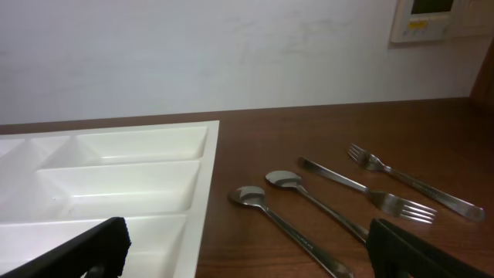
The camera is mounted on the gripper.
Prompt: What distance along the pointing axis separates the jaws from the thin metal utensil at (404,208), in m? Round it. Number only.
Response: 0.18

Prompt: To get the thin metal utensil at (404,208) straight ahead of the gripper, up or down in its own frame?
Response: down

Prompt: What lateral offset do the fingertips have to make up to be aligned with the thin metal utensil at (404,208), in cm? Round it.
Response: right 20

